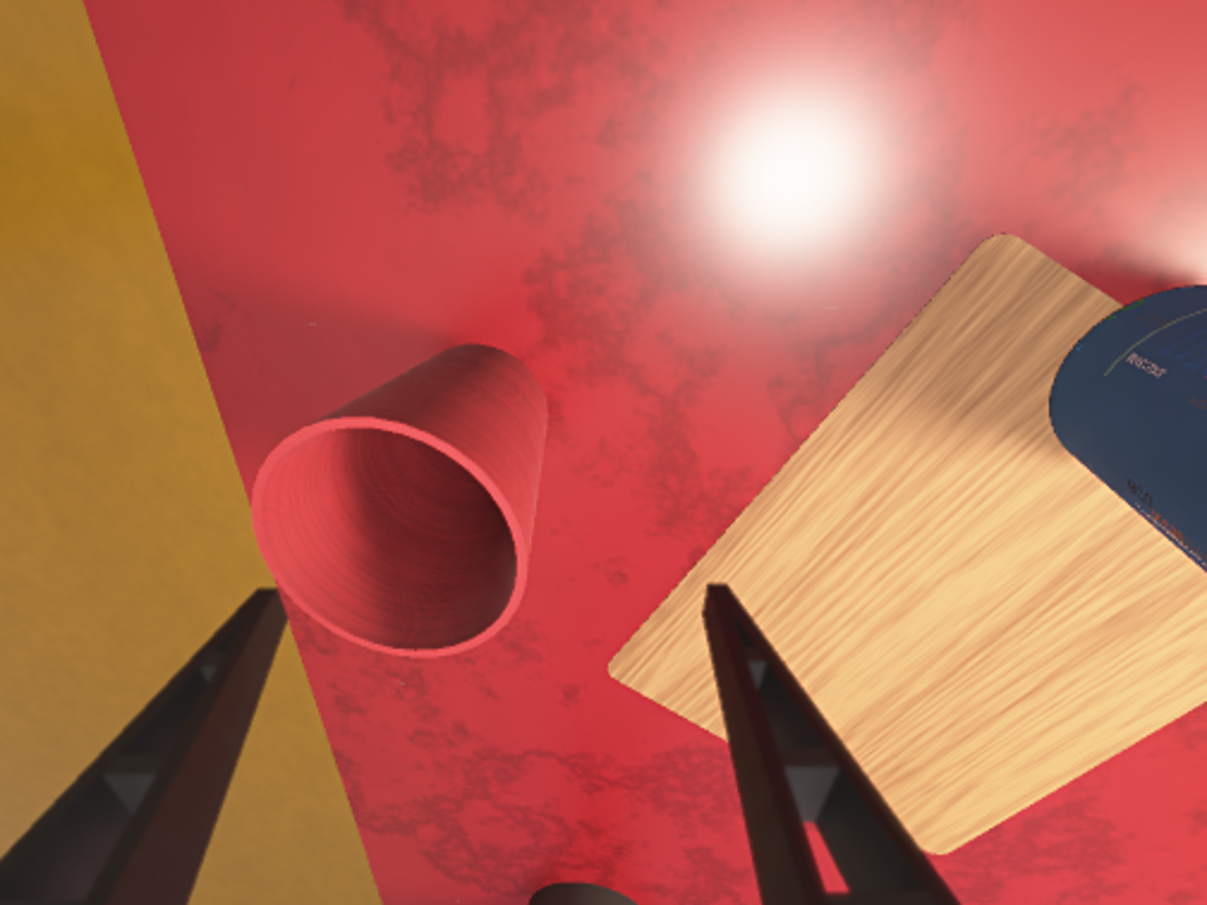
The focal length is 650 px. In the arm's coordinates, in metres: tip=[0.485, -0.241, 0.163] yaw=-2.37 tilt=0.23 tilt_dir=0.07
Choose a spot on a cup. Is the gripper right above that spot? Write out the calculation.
Cup: at (408, 506)
Going straight down, the gripper lands at: (607, 305)
Offset right in the picture ≈ -0.077 m
Offset up in the picture ≈ -0.077 m
Picture right, in the arm's axes = (cos(yaw), sin(yaw)) = (cos(-2.37), sin(-2.37)) = (-0.717, -0.697)
Picture up, in the arm's axes = (-sin(yaw), cos(yaw)) = (0.697, -0.717)
Move = offset right × picture right + offset up × picture up = -0.077 × (-0.717, -0.697) + (-0.077) × (0.697, -0.717) = (0.002, 0.109) m
Target = tip + move = (0.485, -0.241) + (0.002, 0.109) = (0.487, -0.132) m
Length of the move = √(0.002² + 0.109²) = 0.109 m
Lined up (within 0.02 m)? 0.109 ≥ 0.02, so no
